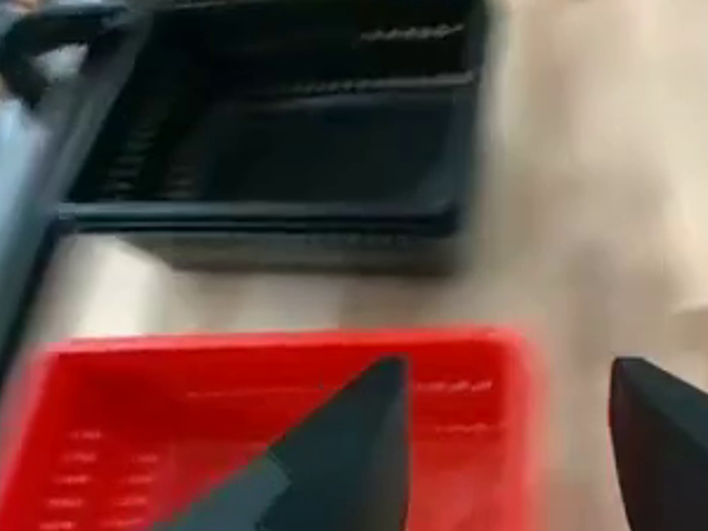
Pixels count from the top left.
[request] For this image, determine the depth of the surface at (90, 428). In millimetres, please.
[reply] Somewhere near 263 mm.
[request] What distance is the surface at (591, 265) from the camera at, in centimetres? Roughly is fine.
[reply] I'd say 28 cm.
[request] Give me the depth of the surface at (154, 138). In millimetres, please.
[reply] Close to 341 mm.
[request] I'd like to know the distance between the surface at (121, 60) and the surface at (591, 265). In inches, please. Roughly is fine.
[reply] I'd say 8 in.
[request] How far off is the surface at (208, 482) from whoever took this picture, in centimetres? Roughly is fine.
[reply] Roughly 28 cm from the viewpoint.
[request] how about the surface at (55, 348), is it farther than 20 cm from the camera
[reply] yes
